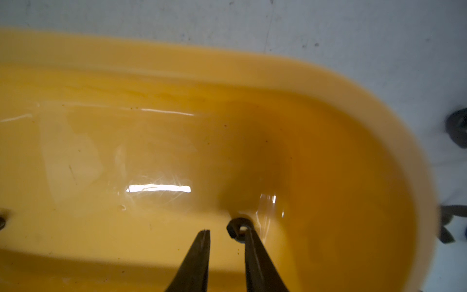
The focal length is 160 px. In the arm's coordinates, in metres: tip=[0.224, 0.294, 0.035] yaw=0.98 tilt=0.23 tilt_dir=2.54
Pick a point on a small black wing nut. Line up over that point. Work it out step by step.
Small black wing nut: at (231, 228)
Where the gripper would land: (230, 219)
Gap right in the picture ≈ 0.001 m
Gap up in the picture ≈ -0.005 m
Picture right, in the arm's axes = (cos(yaw), sin(yaw)) = (cos(0.98), sin(0.98)) = (0.557, 0.830)
Picture up, in the arm's axes = (-sin(yaw), cos(yaw)) = (-0.830, 0.557)
Move = gap right · picture right + gap up · picture up = 0.001 · (0.557, 0.830) + (-0.005) · (-0.830, 0.557) = (0.005, -0.002) m
Target = tip + move = (0.224, 0.294) + (0.005, -0.002) = (0.229, 0.292) m
Distance to move = √(0.005² + (-0.002)²) = 0.005 m
Lined up before moving (within 0.02 m)? 0.005 < 0.02, so yes
